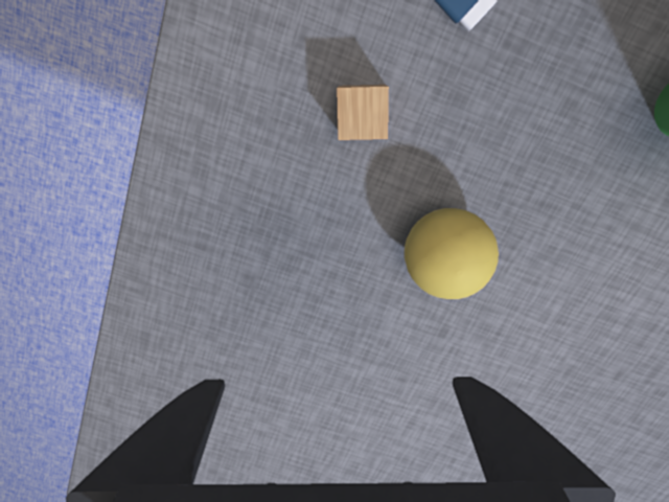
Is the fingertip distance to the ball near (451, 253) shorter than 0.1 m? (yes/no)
no
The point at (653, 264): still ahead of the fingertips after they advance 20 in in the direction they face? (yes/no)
no
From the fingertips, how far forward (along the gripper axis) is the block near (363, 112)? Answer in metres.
0.174
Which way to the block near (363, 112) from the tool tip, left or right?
right
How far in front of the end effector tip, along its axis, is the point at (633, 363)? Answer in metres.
0.197
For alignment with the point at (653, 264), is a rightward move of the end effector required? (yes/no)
yes
